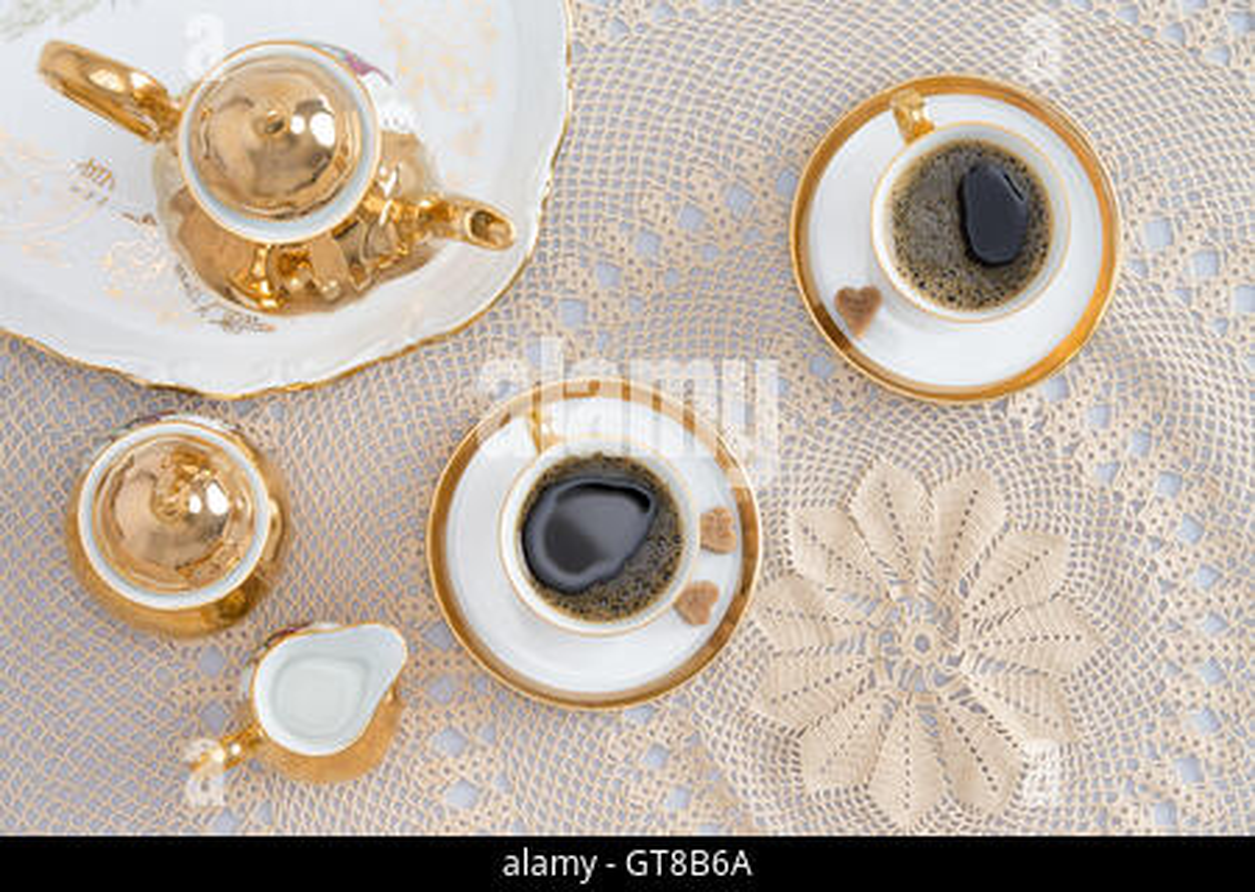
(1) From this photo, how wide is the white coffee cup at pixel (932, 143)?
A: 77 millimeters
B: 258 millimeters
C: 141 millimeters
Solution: A
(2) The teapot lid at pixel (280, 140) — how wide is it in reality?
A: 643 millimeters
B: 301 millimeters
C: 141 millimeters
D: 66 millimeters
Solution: D
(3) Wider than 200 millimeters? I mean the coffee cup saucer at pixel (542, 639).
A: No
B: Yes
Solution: A
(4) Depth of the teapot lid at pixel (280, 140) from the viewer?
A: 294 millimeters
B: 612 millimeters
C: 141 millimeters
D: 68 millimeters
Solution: B
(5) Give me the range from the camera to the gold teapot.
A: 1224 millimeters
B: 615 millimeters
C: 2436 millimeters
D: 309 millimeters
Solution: B
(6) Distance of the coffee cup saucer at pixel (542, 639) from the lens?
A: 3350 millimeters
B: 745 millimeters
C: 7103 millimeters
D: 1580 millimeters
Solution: B
